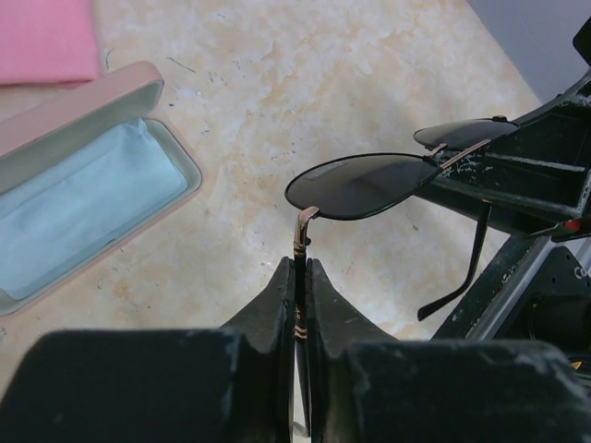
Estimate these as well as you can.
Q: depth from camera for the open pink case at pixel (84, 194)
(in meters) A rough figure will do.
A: Roughly 0.25 m from the viewpoint.
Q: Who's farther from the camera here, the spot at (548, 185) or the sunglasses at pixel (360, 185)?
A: The spot at (548, 185) is further away.
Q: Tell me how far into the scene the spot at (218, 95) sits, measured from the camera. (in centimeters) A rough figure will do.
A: 31 cm or so.
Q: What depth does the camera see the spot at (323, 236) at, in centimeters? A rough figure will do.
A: I'd estimate 32 cm.
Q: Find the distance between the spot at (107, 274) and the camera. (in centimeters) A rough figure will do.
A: The camera is 25 cm from the spot at (107, 274).
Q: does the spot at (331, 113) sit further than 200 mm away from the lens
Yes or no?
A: Yes.
